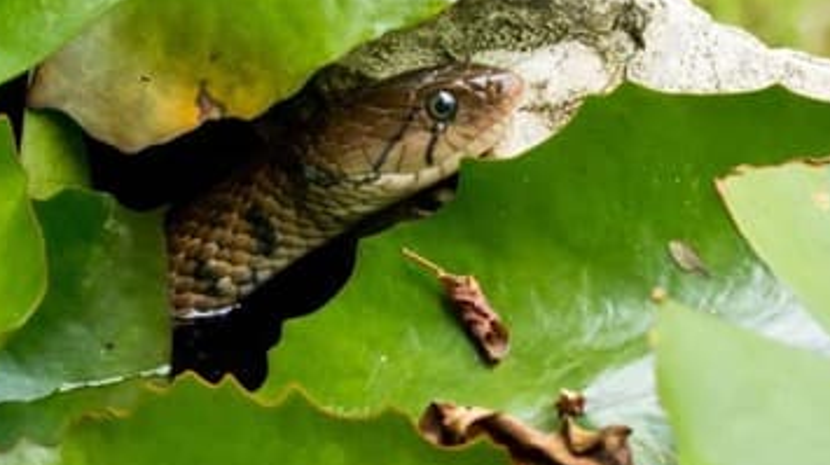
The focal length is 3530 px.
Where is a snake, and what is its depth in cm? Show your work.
Location: (330, 181)
Opposite edges: (171, 279), (513, 73)
Size in the image = √((513 − 171)² + (279 − 73)²) = 399 px
Physical size ≈ 6.8 cm
Depth = focal length × physical size / size in the image = 3530 × 6.8 / 399 = 60.2 cm
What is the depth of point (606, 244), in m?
0.506
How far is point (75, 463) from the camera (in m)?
0.464
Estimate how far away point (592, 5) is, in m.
0.588
